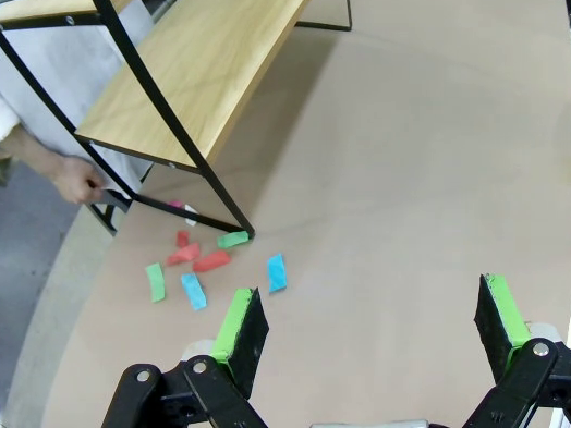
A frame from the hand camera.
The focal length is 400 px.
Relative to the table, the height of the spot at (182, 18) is 16.1 cm.
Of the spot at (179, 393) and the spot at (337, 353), the spot at (337, 353) is lower.
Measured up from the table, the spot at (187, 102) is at 16.1 cm.
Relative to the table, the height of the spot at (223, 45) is 16.1 cm.
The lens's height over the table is 43.7 cm.
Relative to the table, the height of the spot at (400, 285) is 0.0 cm.
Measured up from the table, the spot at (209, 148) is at 16.1 cm.
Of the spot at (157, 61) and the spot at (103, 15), the spot at (103, 15) is higher.
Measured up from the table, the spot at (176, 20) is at 16.2 cm.
